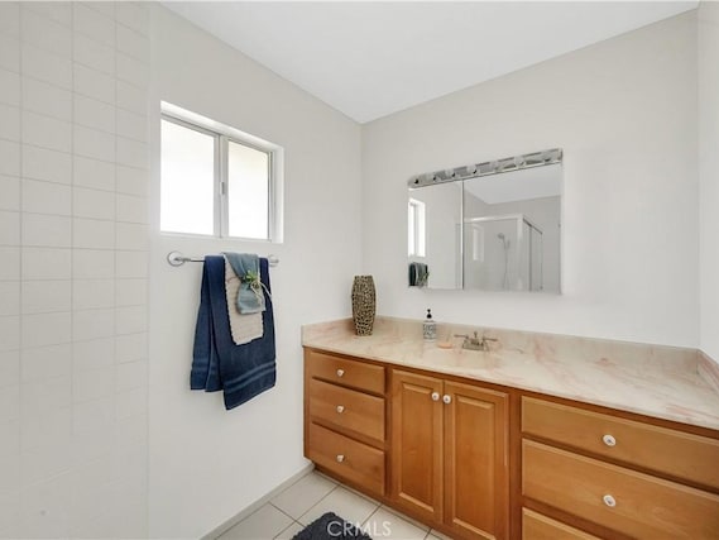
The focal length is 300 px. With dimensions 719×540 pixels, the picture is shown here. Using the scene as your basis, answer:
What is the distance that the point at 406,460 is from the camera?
154 centimetres

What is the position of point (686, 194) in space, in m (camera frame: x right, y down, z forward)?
(1.47, -0.34, 1.29)

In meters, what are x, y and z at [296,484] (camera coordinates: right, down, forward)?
(-0.38, 1.32, 1.89)

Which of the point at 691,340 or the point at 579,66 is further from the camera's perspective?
the point at 579,66

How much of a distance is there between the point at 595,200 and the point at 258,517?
2430 mm

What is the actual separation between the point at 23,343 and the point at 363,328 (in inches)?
61.2

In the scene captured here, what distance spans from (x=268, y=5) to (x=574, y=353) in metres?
2.23

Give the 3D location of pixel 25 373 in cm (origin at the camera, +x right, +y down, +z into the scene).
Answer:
(-110, 34, 106)

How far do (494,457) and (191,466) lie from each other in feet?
4.53

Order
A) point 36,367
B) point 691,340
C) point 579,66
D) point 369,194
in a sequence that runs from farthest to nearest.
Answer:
point 369,194, point 579,66, point 691,340, point 36,367

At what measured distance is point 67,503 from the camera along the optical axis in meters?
1.15

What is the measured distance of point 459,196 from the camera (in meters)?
1.92

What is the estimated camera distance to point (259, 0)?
136 centimetres

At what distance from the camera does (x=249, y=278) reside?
5.08 feet

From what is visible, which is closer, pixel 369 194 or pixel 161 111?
pixel 161 111

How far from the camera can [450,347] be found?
1809mm

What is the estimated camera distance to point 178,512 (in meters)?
1.42

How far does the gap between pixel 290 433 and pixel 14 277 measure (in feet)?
4.85

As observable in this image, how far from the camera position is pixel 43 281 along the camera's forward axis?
1091 millimetres

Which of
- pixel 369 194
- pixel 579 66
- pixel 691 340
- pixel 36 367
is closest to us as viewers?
pixel 36 367

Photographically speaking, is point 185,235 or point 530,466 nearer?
point 530,466

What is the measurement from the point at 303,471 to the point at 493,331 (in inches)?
58.5

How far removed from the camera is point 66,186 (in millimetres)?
1133
